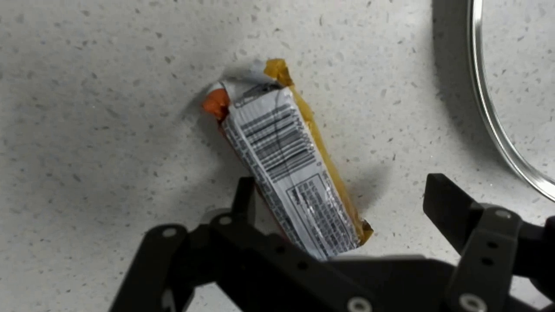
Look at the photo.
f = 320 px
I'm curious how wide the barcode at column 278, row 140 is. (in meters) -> Approx. 0.025 m.
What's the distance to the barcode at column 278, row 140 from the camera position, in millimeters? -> Approx. 148 mm.
